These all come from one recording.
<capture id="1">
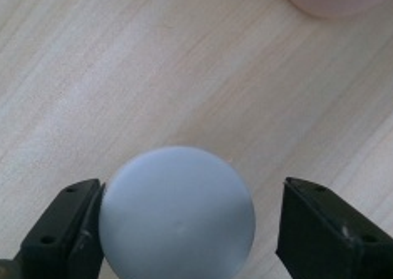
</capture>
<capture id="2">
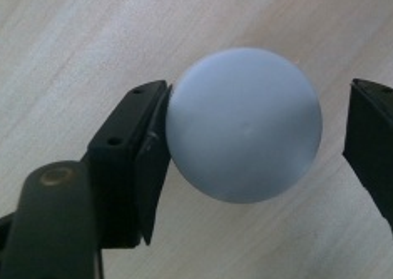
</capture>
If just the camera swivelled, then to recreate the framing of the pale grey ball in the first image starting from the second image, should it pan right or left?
right
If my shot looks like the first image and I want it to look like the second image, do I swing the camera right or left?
left
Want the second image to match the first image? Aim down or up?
up
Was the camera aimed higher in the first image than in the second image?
yes
